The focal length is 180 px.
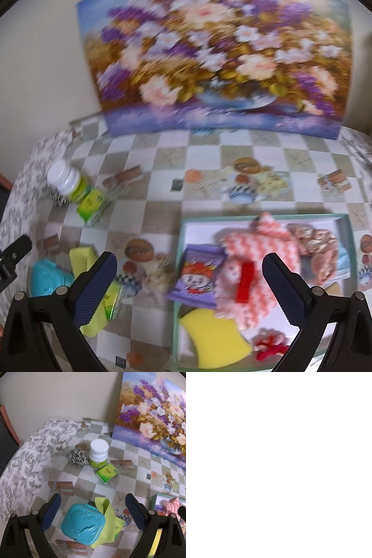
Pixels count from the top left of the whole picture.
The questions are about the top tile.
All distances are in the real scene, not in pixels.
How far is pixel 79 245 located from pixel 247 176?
343 mm

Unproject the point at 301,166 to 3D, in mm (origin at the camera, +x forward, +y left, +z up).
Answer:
(296, -231, 45)

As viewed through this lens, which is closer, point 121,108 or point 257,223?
point 257,223

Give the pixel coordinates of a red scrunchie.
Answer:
(268, 346)

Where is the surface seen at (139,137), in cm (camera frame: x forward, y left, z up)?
(40.1, 11.2, 11.8)

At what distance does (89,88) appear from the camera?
404mm

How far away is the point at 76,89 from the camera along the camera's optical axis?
1.314 feet

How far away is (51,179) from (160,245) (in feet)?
0.749

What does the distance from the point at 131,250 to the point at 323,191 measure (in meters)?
0.370

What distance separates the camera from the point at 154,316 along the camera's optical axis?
207mm

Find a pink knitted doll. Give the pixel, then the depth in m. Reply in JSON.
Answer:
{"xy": [245, 258], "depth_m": 0.211}

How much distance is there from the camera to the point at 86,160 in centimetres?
39.9

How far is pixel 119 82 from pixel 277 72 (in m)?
0.329

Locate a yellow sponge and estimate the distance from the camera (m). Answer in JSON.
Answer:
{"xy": [213, 338], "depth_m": 0.154}

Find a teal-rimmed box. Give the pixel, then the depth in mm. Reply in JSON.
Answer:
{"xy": [182, 229], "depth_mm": 239}

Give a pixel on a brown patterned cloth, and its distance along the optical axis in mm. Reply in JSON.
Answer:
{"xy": [316, 246], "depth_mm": 187}

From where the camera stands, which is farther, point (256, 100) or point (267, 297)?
point (256, 100)

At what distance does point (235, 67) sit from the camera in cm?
27.5

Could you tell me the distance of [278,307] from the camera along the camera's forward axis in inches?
7.20

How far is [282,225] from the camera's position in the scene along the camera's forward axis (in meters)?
0.239

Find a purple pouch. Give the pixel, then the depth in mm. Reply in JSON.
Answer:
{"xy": [199, 272], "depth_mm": 194}

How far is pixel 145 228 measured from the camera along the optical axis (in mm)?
282

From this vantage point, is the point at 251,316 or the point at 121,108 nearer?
the point at 251,316
